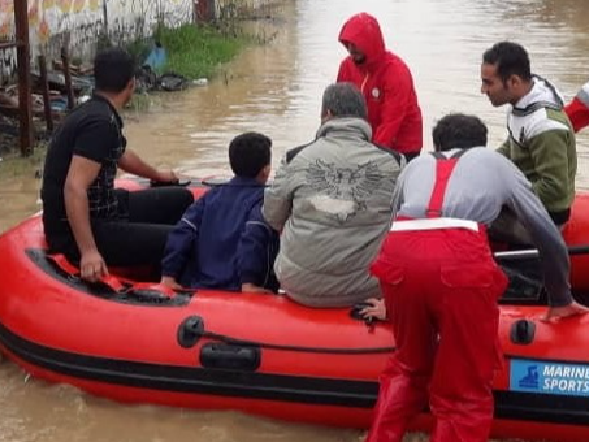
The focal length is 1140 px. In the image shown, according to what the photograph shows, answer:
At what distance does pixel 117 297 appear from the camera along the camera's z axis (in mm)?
4840

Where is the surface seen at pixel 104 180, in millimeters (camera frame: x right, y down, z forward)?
(-854, -185, 5150)

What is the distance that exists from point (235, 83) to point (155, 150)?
377 centimetres

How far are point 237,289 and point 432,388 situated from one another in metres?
1.43

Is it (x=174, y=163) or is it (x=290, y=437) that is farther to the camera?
(x=174, y=163)

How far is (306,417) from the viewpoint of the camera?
4.52 meters

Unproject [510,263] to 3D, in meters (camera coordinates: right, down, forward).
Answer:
(0.93, 0.18, 4.85)

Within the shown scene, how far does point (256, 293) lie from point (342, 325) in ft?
1.65

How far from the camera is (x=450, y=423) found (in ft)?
12.2

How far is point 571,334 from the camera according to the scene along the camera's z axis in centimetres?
421

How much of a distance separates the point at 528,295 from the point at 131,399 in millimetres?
1723

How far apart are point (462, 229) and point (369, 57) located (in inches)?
92.7

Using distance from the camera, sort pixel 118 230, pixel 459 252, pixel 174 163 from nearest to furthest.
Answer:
pixel 459 252 < pixel 118 230 < pixel 174 163

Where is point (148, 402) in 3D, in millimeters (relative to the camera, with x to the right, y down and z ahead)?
(-599, 747, 4712)

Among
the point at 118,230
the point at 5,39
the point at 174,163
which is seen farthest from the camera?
the point at 5,39

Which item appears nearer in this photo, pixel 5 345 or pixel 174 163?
pixel 5 345

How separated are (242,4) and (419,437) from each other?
1802cm

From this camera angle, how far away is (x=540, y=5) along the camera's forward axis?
24.1 m

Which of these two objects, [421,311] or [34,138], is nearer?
[421,311]

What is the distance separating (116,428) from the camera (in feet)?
15.1

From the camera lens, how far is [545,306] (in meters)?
4.76

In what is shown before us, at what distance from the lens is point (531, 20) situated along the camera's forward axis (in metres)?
21.3

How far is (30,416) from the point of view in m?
4.73
